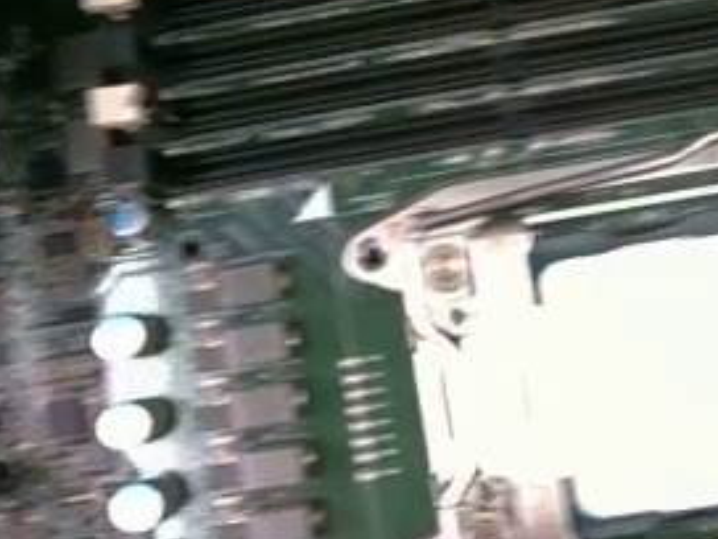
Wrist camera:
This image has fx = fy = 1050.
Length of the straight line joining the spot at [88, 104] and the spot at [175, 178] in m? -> About 0.022 meters, straight-line.
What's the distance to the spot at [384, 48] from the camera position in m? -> The camera is 0.187 meters from the spot at [384, 48].
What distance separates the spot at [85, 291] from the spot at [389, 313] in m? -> Best guess: 0.055 meters.
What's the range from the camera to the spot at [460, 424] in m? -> About 0.178 meters.
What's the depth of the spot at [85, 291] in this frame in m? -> 0.193 meters from the camera.
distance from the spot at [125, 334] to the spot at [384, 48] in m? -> The distance is about 0.067 meters.
